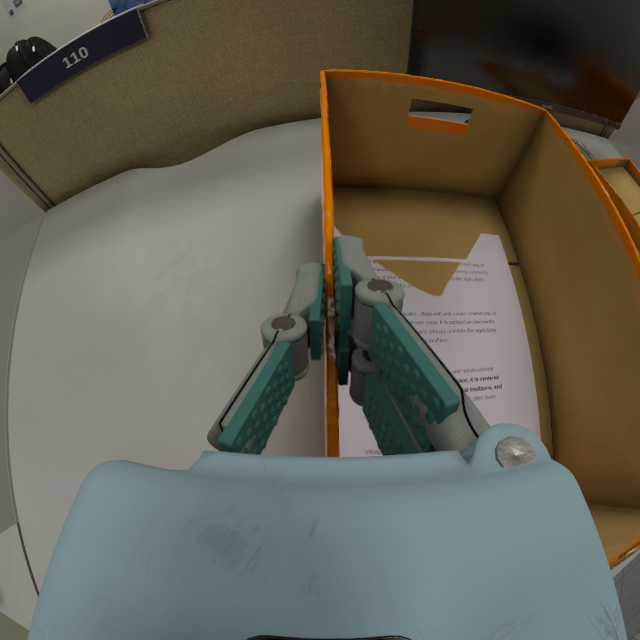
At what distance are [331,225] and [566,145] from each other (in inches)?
10.63

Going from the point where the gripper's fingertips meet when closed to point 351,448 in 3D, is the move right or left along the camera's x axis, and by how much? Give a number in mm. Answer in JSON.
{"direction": "right", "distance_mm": 23}

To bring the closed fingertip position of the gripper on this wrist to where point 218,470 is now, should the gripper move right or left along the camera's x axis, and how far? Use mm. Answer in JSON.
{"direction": "left", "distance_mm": 20}

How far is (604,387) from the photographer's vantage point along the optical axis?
17.2 centimetres

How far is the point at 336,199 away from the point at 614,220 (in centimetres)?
29.4

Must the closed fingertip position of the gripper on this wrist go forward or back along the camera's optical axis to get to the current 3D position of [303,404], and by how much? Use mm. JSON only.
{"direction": "forward", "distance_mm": 145}

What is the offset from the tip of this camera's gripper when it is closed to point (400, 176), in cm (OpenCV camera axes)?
(9.2, -16.2, 19.8)

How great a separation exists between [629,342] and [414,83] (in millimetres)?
288

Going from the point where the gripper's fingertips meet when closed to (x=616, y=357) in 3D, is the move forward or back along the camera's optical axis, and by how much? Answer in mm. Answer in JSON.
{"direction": "forward", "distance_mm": 31}

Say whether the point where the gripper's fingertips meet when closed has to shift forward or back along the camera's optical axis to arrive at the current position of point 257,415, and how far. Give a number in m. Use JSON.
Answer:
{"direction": "back", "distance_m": 0.061}

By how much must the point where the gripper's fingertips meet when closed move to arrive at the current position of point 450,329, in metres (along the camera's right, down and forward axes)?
(0.124, 0.019, 0.149)

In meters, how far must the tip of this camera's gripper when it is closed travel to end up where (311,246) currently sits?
0.219

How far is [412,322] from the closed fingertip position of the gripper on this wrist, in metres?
0.175

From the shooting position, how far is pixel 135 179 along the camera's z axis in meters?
0.407

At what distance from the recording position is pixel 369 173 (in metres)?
0.326

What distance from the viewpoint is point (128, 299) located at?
1.064 feet

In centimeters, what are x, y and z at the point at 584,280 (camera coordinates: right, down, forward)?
(24.0, -3.6, 20.1)

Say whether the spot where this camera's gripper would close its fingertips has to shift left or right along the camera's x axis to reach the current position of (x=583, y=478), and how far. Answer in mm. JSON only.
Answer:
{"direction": "right", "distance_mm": 238}

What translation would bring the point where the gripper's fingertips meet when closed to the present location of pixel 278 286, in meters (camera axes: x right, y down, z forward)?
(-0.048, -0.026, 0.189)

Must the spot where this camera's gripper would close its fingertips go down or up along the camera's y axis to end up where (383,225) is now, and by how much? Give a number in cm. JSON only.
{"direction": "up", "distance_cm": 9.6}
